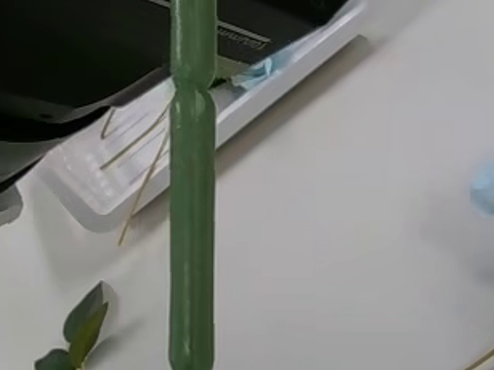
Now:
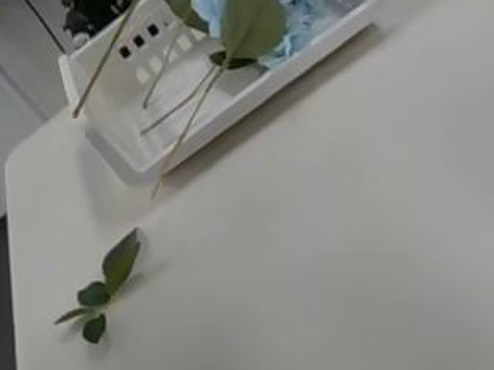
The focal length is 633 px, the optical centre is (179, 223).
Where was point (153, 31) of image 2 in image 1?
hidden
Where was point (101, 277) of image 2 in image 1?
[64, 344]
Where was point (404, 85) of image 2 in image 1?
[408, 103]
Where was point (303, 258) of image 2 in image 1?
[313, 315]
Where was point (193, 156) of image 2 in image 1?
[163, 192]
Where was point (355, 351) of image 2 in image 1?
out of view
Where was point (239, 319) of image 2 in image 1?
out of view
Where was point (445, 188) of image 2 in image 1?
[480, 223]
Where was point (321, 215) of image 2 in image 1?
[328, 260]
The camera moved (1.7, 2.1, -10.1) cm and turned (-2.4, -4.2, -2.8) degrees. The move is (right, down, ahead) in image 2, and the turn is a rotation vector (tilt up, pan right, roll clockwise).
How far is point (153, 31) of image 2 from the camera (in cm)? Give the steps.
Match in image 1: hidden, so can't triangulate
Depth ≈ 89.5 cm
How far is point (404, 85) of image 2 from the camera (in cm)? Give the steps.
Match in image 1: (408, 103)
Lens distortion: small
With the camera's turn undone = (408, 103) rotated by (2.4, 4.2, 2.8) degrees = (471, 84)
Shift in x = 471 − 404 = 67 px
Pixels from centre = 471 − 179 = 292 px
Depth = (focal length × move right − pixels from centre × move ahead) ÷ shift = (633 × 1.7 − 292 × (-10.1)) ÷ 67 = (1076.1 − (-2949.2)) ÷ 67 = 4025.3 ÷ 67 = 60.1 cm
